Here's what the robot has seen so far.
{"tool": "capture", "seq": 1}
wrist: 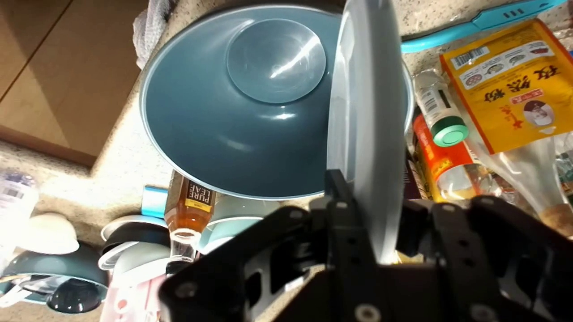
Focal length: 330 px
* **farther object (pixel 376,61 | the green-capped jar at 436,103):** the green-capped jar at 436,103
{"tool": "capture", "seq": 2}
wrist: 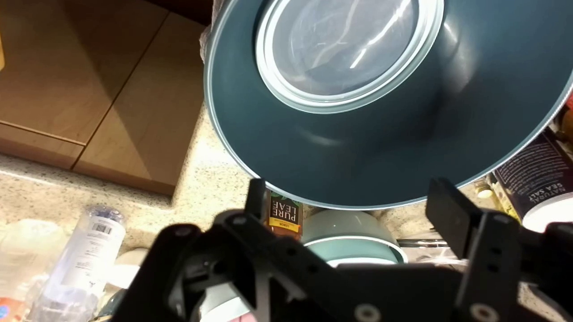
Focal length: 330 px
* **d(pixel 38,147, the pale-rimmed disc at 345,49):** 0.579 metres
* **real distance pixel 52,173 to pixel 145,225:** 0.182 metres
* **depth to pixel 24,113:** 0.633 metres
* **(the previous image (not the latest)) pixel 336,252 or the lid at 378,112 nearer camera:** pixel 336,252
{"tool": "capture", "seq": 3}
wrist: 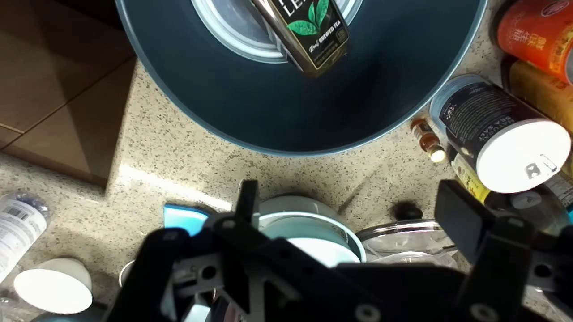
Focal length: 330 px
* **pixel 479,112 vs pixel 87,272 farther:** pixel 87,272
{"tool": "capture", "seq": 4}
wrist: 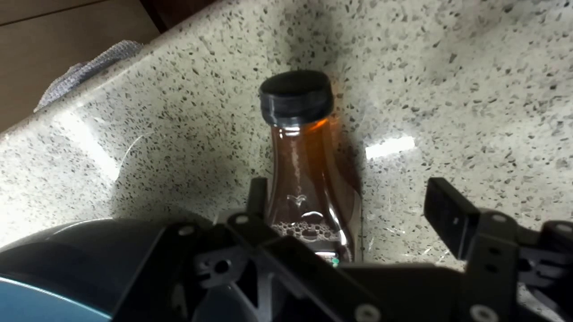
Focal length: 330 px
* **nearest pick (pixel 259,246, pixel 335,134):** pixel 259,246
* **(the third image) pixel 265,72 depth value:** 0.381 metres
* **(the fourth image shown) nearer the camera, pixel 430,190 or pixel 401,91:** pixel 430,190
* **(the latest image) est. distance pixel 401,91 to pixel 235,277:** 0.146 metres
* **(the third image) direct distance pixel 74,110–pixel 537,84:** 0.804 metres
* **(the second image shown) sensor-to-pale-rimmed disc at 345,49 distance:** 0.370 metres
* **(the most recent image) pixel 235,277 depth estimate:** 0.118 metres
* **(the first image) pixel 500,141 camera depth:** 0.359 metres
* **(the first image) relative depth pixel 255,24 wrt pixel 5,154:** -0.174 metres
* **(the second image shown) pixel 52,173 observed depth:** 0.560 metres
